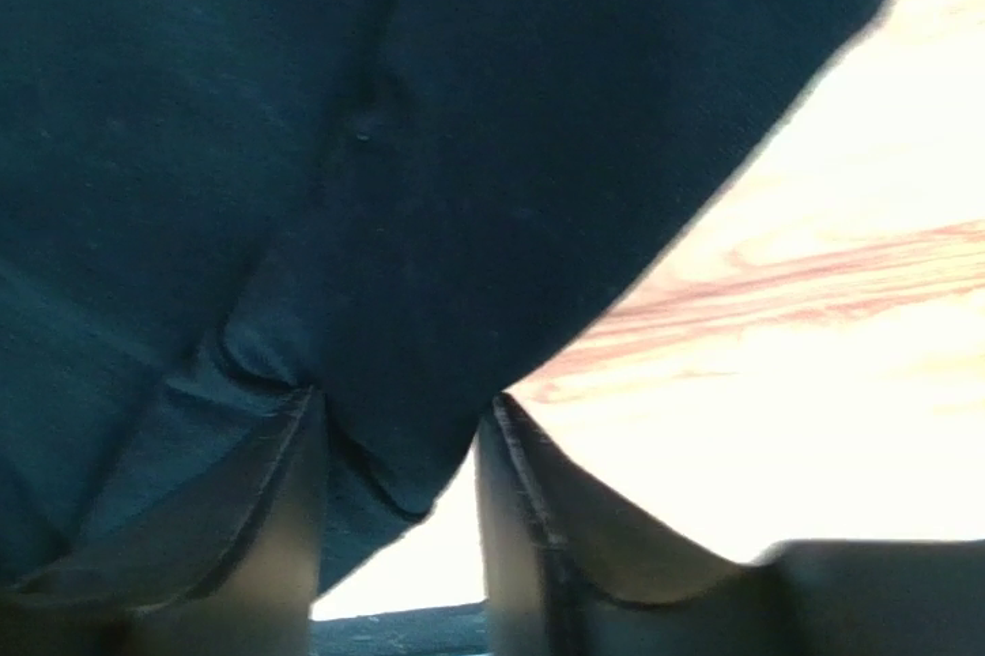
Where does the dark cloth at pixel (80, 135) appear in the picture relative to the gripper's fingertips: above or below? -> above
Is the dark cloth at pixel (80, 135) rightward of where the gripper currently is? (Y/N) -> N
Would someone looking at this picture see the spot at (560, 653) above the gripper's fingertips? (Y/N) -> N
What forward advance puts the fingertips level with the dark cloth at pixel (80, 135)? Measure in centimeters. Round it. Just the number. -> 4
